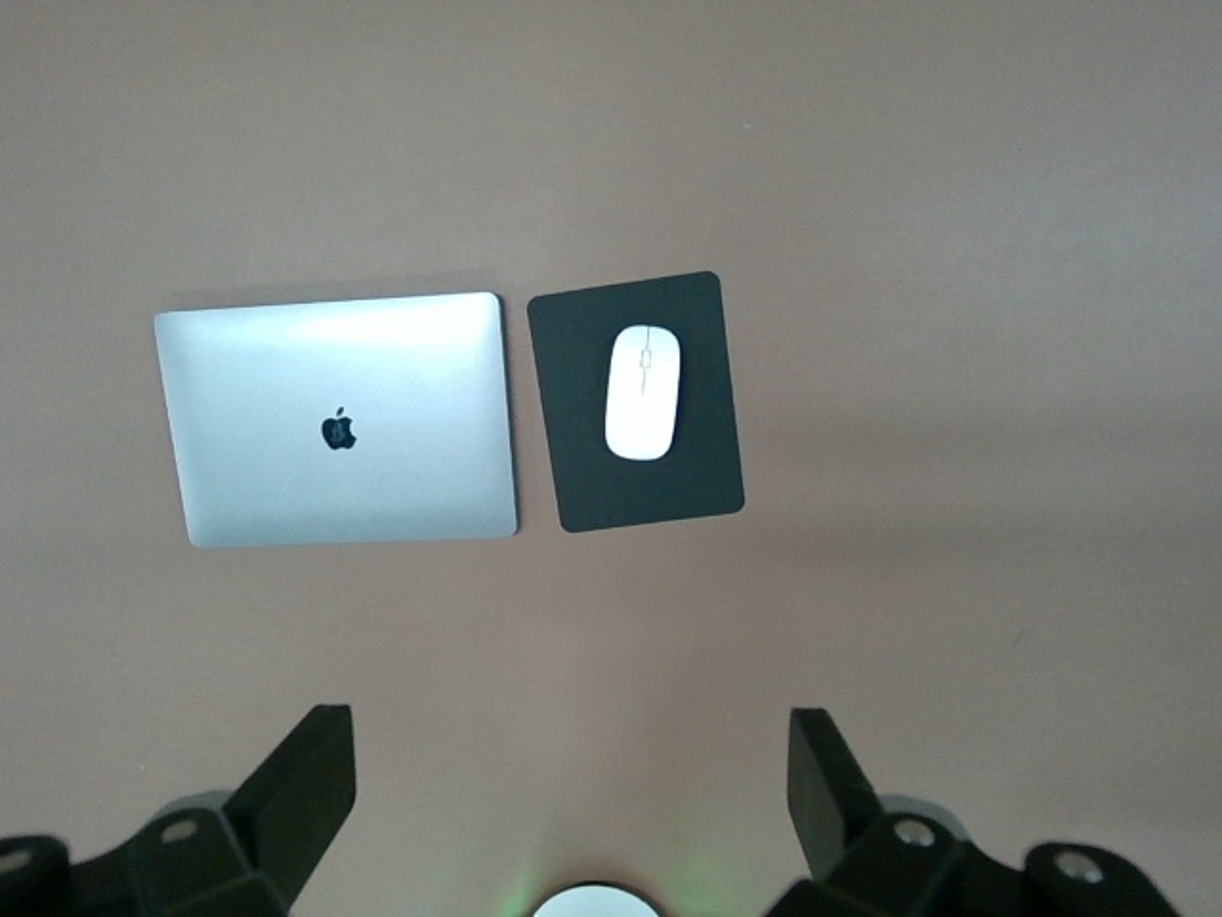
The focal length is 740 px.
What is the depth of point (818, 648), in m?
0.673
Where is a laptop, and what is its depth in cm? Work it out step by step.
Pixel: (333, 421)
Edge pixels: (173, 434), (506, 414)
Size in pixels = √((506 - 173)² + (434 - 414)²) = 334 px
True size ≈ 30.3 cm
Depth = focal length · true size / size in pixels = 740 · 30.3 / 334 = 67.1 cm
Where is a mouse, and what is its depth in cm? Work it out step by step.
Pixel: (642, 381)
Edge pixels: (638, 460), (647, 324)
Size in pixels = √((647 - 638)² + (460 - 324)²) = 136 px
True size ≈ 11.3 cm
Depth = focal length · true size / size in pixels = 740 · 11.3 / 136 = 61.5 cm
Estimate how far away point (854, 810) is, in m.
0.115
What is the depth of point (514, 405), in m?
0.644
